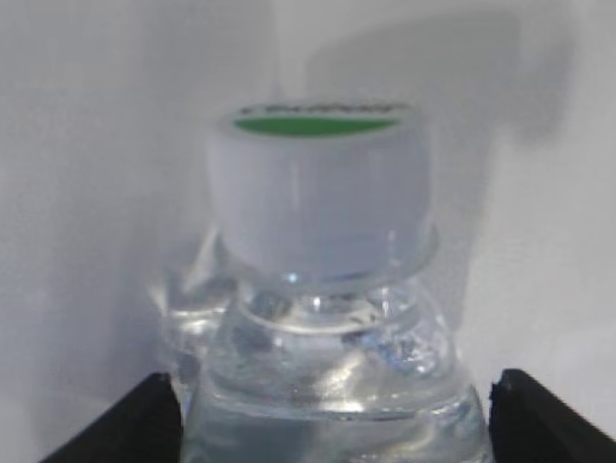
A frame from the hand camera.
The distance separating the white cap at pixel (319,182) from the fingertips is 4.2 centimeters.
For a straight-on approach to the bottle at pixel (325,248), shift the end effector 0.1 centimeters to the left and 2.7 centimeters up.
Measured from the camera, the bottle at pixel (325,248) is 11.9 centimeters away.
